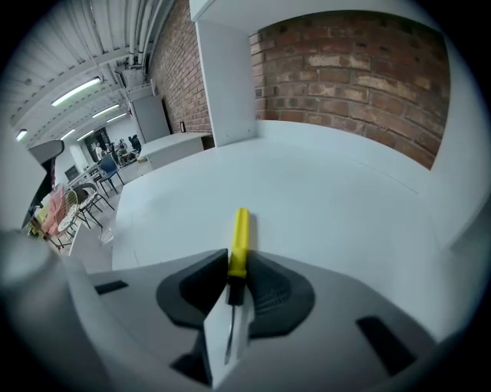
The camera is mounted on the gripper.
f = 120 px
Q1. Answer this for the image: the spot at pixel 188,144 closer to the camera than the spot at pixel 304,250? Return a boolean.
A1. false

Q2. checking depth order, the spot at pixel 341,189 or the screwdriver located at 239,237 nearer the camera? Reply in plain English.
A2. The nearer to the camera, of the spot at pixel 341,189 and the screwdriver located at 239,237, is the screwdriver located at 239,237.

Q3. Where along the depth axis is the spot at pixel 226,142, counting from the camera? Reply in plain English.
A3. From the viewpoint of this photo, the spot at pixel 226,142 is 45.7 centimeters away.

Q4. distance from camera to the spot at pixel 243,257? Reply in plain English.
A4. The camera is separated from the spot at pixel 243,257 by 10.5 centimeters.

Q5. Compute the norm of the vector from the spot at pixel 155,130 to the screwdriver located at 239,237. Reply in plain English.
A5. The spot at pixel 155,130 and the screwdriver located at 239,237 are 248.6 centimeters apart.

